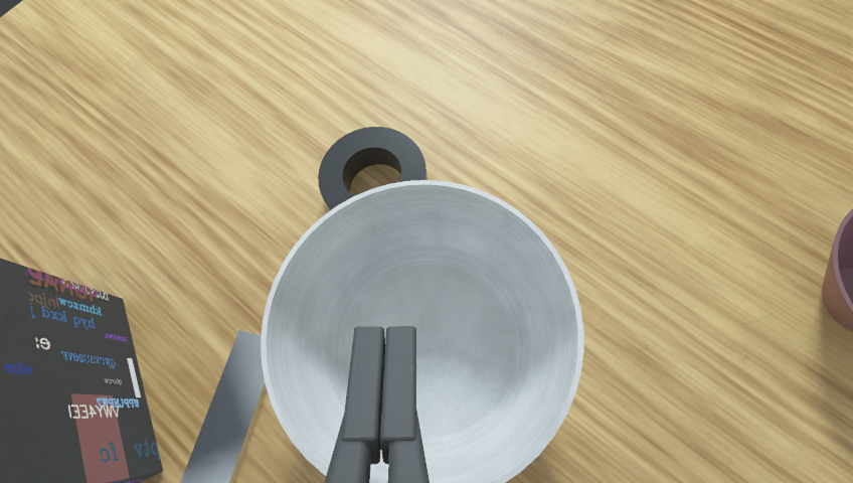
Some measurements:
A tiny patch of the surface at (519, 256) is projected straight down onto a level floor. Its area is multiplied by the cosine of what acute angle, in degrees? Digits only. 76
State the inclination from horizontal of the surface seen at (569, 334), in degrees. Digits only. 82
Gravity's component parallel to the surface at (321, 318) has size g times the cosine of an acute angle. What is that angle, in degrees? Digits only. 18
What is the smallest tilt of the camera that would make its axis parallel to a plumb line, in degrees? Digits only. 20
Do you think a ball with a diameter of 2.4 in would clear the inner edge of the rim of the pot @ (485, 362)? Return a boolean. True
